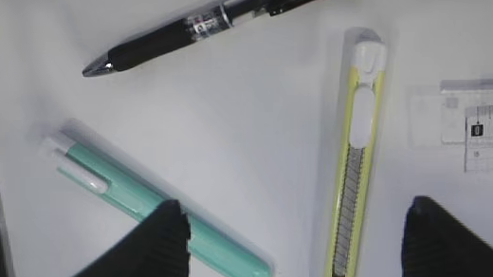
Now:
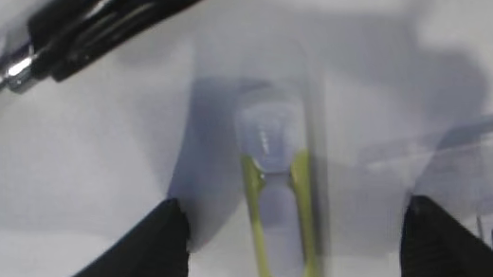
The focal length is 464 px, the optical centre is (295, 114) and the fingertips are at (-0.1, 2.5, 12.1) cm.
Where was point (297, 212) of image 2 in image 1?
[373, 107]
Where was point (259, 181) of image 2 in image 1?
[356, 84]
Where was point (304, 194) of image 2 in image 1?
[378, 96]
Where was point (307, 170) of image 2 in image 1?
[382, 83]
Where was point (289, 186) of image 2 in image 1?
[372, 91]
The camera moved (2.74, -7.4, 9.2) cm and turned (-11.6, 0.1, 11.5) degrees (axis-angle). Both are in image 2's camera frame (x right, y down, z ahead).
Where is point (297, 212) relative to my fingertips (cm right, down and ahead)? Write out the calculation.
Same point in image 1: (373, 107)
Lens distortion: small
Without the rotation = (373, 107) rotated by (11.6, -0.1, -11.5) degrees = (362, -4)
Shift in y = -4 - 212 = -216 px
Pixels from centre = -4 - 114 = -118 px
Depth = (focal length × move down - pixels from centre × move ahead) / shift = (464 × (-7.4) - (-118) × 9.2) / (-216) = (-3433.6 - (-1085.6)) / (-216) = -2348 / (-216) = 10.9 cm
Right of the camera = (x - centre x) × depth / focal length = (297 - 295) × 10.9 / 464 = 0.0 cm
Down from the camera = (y - centre y) × depth / focal length = (212 - 114) × 10.9 / 464 = 2.3 cm
From the fingertips = (right, down, depth) - fingertips = (0.0, 2.3, 10.9) - (-0.1, 2.5, 12.1) = (0.1, -0.2, -1.2) cm
Would the fingertips close on that exact spot? yes
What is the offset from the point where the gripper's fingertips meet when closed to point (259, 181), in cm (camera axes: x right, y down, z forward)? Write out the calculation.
Same point in image 1: (356, 84)
Lens distortion: small
Without the rotation = (356, 84) rotated by (11.6, -0.1, -11.5) degrees = (340, -24)
Shift in y = -24 - 181 = -205 px
Pixels from centre = -24 - 114 = -138 px
Depth = (focal length × move down - pixels from centre × move ahead) / shift = (464 × (-7.4) - (-138) × 9.2) / (-205) = (-3433.6 - (-1269.6)) / (-205) = -2164 / (-205) = 10.6 cm
Right of the camera = (x - centre x) × depth / focal length = (259 - 295) × 10.6 / 464 = -0.8 cm
Down from the camera = (y - centre y) × depth / focal length = (181 - 114) × 10.6 / 464 = 1.5 cm
From the fingertips = (right, down, depth) - fingertips = (-0.8, 1.5, 10.6) - (-0.1, 2.5, 12.1) = (-0.7, -1.0, -1.5) cm
Would the fingertips close on that exact spot? maybe
